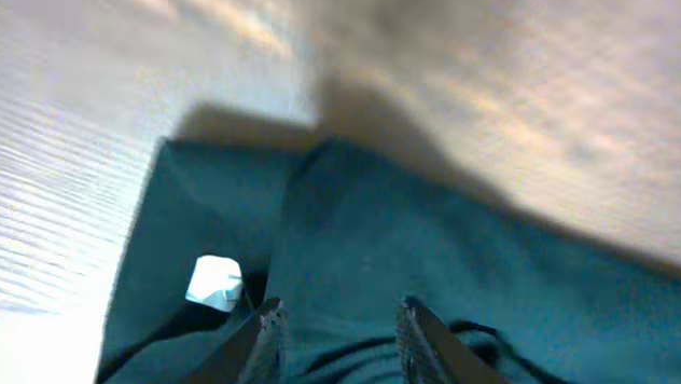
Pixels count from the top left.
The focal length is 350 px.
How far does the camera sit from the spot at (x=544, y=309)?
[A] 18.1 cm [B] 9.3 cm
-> [A] 18.1 cm
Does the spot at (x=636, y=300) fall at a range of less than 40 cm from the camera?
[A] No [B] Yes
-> [B] Yes
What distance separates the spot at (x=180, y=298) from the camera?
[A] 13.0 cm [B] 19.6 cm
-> [B] 19.6 cm
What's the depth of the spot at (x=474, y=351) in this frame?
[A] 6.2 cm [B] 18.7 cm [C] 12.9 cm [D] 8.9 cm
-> [B] 18.7 cm
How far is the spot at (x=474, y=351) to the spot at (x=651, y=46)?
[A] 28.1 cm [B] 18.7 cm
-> [B] 18.7 cm
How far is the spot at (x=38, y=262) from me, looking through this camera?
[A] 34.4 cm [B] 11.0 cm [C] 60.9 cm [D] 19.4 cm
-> [D] 19.4 cm
